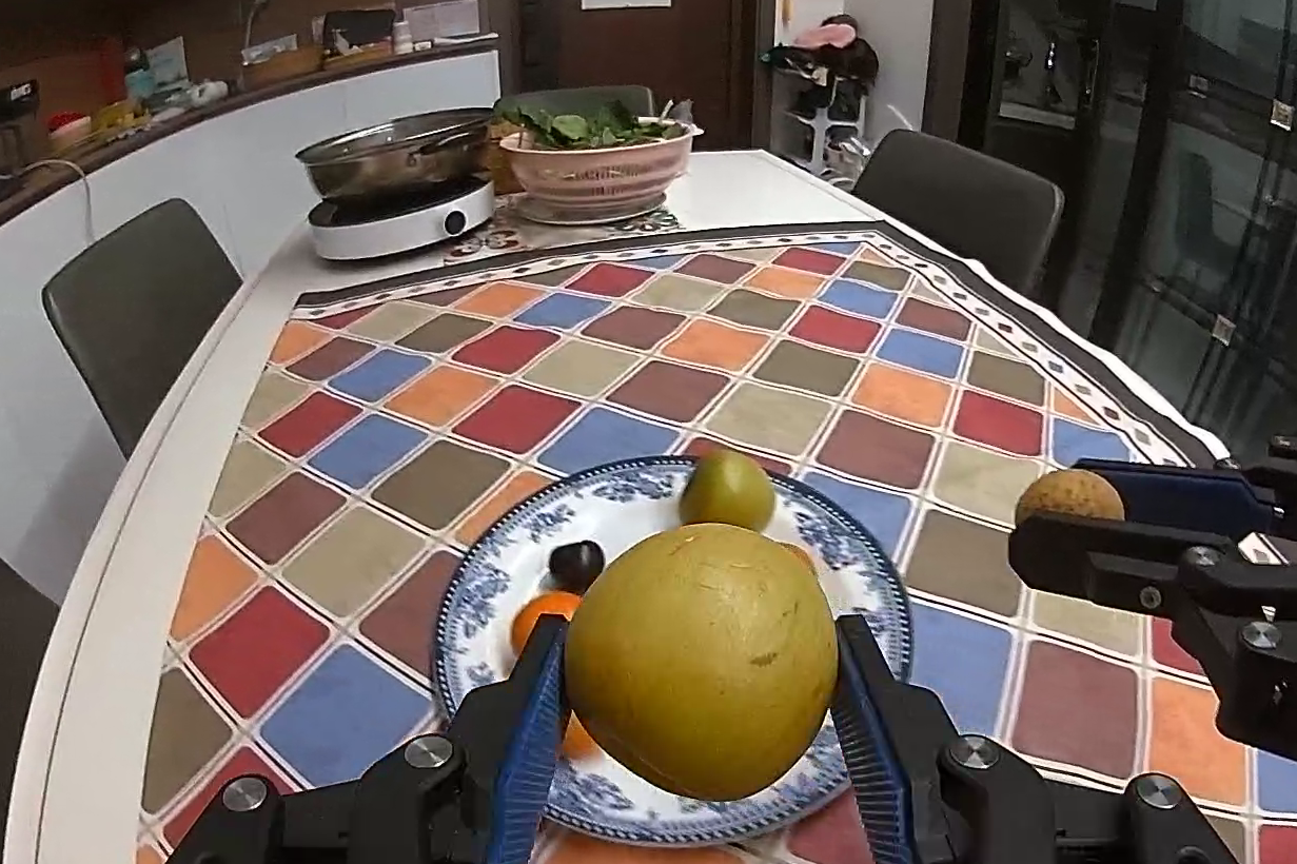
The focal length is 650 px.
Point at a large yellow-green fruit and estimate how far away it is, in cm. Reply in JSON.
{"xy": [703, 662], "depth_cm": 9.1}
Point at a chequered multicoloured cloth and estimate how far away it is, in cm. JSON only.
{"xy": [813, 371], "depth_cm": 48.1}
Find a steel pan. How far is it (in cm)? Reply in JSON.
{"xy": [397, 181], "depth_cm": 63.6}
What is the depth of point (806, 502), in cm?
34.7
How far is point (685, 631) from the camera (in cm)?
9.3
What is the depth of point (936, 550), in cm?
33.7
